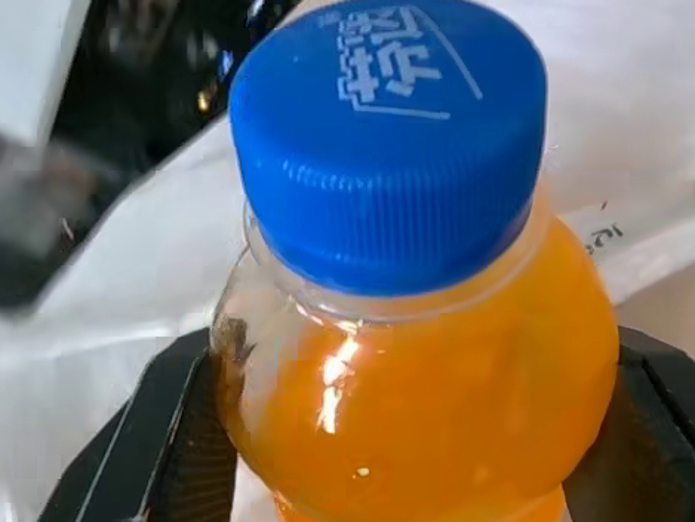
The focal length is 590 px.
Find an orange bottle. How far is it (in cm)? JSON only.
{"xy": [415, 334], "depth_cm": 6.2}
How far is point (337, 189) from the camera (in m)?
0.05
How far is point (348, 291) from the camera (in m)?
0.06
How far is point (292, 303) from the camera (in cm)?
6.7
